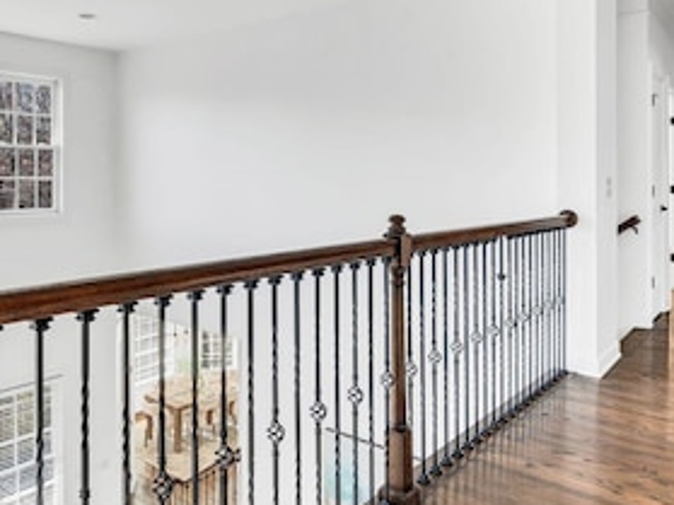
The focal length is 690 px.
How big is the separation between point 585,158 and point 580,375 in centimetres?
125

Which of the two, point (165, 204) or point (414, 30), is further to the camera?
point (165, 204)

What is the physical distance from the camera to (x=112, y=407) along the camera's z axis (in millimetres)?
7066

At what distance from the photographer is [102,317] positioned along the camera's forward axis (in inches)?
255

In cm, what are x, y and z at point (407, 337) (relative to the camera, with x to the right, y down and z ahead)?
(24, 30, 266)

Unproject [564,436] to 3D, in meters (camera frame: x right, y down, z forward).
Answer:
(0.97, 0.79, 3.37)

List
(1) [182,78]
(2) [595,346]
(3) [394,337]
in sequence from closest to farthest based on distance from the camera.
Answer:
(3) [394,337] → (2) [595,346] → (1) [182,78]

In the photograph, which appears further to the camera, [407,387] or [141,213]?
[141,213]

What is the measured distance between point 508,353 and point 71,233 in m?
4.59

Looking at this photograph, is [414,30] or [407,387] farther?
[414,30]

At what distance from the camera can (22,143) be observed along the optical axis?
6.13 m

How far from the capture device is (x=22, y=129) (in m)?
6.13

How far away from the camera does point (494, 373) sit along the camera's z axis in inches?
143

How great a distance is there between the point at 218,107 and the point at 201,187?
77 centimetres

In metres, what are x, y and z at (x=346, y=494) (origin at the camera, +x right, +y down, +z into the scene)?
(0.03, 1.87, 5.73)

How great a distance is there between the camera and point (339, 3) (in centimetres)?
541

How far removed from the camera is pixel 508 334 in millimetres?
3739

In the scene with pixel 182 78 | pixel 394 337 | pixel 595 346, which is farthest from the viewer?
pixel 182 78

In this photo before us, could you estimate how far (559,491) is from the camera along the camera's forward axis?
282cm

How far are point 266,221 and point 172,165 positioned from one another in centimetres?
125

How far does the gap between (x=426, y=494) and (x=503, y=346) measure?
1.17m

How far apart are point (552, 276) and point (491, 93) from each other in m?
1.35

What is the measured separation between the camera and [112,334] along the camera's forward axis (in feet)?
23.0
